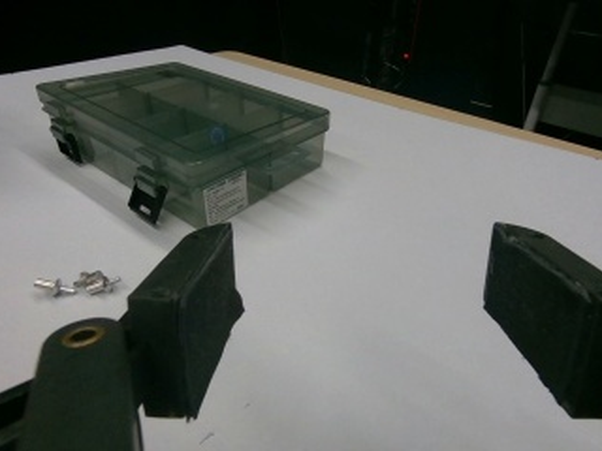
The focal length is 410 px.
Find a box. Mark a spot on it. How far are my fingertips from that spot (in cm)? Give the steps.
Where the fingertips would meet: pixel (358, 248), depth ≈ 11.2 cm
Box: pixel (170, 115), depth ≈ 31.2 cm
Ahead = object depth − fingertip depth = 31.2 − 11.2 = 20.0 cm
Right of the fingertips ≈ -12.8 cm
Down from the fingertips ≈ -9.0 cm
Distance = √(ahead² + right² + down²) = √(20.0² + (-12.8)² + (-9.0)²) = 25.4 cm
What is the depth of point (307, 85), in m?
0.518
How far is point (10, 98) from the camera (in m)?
0.428
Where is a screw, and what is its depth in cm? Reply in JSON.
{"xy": [51, 286], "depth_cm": 20.9}
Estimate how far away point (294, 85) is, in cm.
51.5
